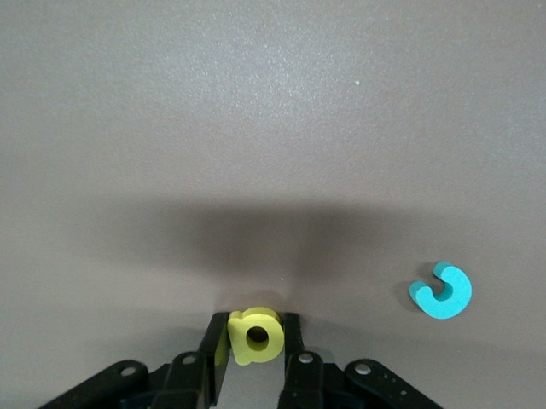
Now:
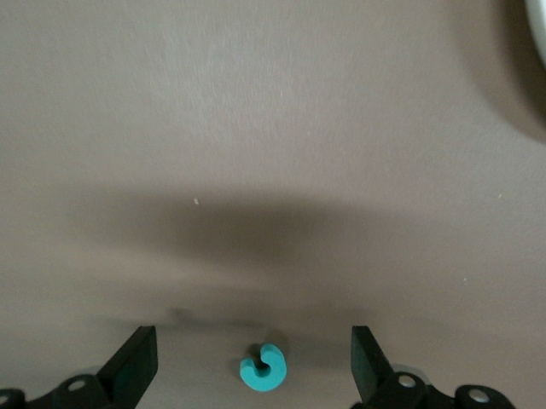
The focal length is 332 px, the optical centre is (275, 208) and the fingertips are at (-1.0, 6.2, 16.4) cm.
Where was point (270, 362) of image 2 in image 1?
[451, 280]
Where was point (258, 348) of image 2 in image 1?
[430, 268]
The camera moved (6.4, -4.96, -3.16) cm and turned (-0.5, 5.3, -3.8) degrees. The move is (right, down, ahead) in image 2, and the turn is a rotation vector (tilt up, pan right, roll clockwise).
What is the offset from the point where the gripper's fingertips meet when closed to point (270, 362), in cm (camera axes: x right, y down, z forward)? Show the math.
In image 1: (451, 280)
Lens distortion: small
Corrected for the turn = (451, 280) rotated by (0.5, -5.3, 3.8) degrees = (408, 284)
Parallax in x = 408 - 270 = 138 px
Pixels from centre = 408 - 275 = 133 px
Depth = (focal length * move right - pixels from centre * move ahead) / parallax = (332 * 6.4 - 133 * (-3.16)) / 138 = (2124.8 - (-420.28)) / 138 = 2545.08 / 138 = 18.4 cm
Right of the camera = (x - centre x) * depth / focal length = (270 - 275) * 18.4 / 332 = -0.3 cm
Down from the camera = (y - centre y) * depth / focal length = (362 - 208) * 18.4 / 332 = 8.5 cm
Offset = (right, down, depth) - fingertips = (-0.3, 8.5, 18.4) - (-1.0, 6.2, 16.4) = (0.7, 2.3, 2.0) cm
Between the fingers? no
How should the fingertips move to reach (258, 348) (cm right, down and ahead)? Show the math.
In image 1: (430, 268)
Lens distortion: small
Corrected for the turn = (430, 268) rotated by (0.5, -5.3, 3.8) degrees = (390, 272)
Parallax in x = 390 - 258 = 132 px
Pixels from centre = 390 - 275 = 115 px
Depth = (focal length * move right - pixels from centre * move ahead) / parallax = (332 * 6.4 - 115 * (-3.16)) / 132 = (2124.8 - (-363.4)) / 132 = 2488.2 / 132 = 18.8 cm
Right of the camera = (x - centre x) * depth / focal length = (258 - 275) * 18.8 / 332 = -1.0 cm
Down from the camera = (y - centre y) * depth / focal length = (348 - 208) * 18.8 / 332 = 7.9 cm
Offset = (right, down, depth) - fingertips = (-1.0, 7.9, 18.8) - (-1.0, 6.2, 16.4) = (0.0, 1.7, 2.4) cm
Between the fingers? no
